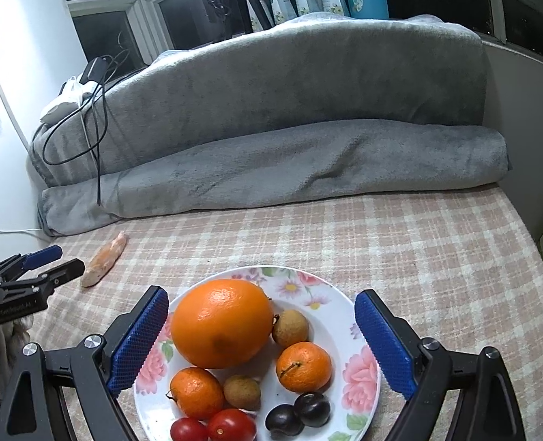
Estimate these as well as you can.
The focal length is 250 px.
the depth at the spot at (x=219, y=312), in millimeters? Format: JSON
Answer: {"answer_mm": 144}
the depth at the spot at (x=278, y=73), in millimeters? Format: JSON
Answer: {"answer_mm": 249}
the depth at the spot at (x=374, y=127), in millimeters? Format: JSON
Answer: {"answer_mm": 258}
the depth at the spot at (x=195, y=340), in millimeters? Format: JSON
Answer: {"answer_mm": 139}
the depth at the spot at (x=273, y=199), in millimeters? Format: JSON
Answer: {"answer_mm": 301}
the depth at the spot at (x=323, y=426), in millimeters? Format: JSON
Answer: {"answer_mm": 115}
